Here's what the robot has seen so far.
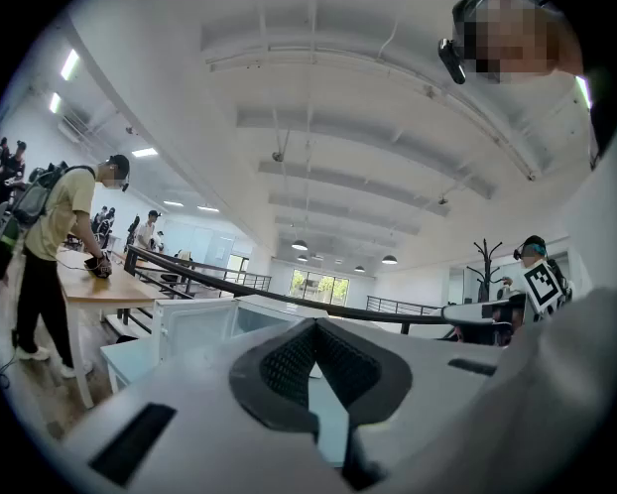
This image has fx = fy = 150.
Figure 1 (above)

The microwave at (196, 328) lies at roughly 0.40 m from the camera.
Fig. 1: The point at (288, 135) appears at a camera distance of 2.32 m.
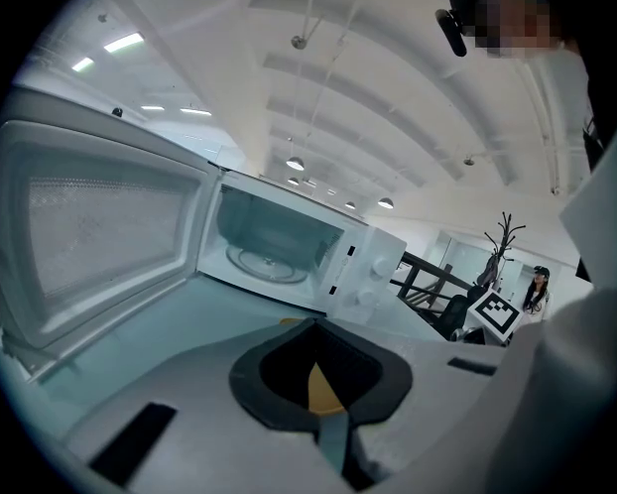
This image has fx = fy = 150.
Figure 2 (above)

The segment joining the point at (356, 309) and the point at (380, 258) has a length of 0.13 m.
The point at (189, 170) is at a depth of 0.18 m.
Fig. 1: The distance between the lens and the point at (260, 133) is 2.52 m.
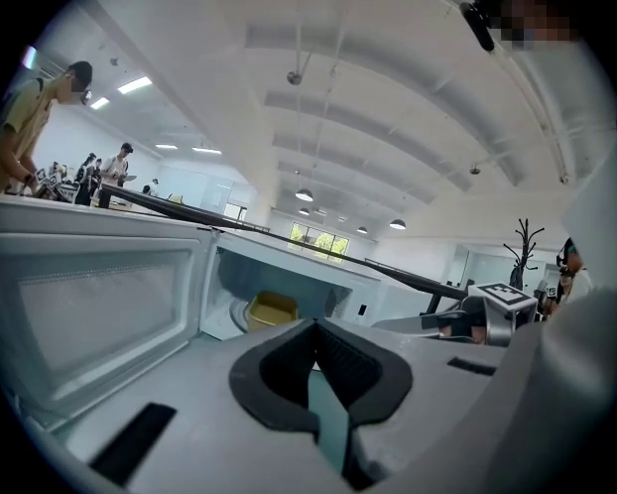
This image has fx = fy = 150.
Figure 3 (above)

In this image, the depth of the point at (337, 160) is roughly 4.02 m.
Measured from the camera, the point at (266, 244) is 0.26 m away.
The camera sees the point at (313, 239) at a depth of 6.29 m.
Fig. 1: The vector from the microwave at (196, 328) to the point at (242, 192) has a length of 3.63 m.
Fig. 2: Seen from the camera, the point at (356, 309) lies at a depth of 0.33 m.
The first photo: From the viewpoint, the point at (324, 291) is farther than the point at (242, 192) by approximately 2.92 m.
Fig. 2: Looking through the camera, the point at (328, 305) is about 0.35 m away.
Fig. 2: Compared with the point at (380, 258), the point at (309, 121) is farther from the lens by 3.20 m.
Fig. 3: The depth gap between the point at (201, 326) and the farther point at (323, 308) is 0.24 m.
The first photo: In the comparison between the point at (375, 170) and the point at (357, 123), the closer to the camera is the point at (357, 123).
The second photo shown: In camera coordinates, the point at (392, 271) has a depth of 0.31 m.
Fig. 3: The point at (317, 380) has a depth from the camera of 0.26 m.
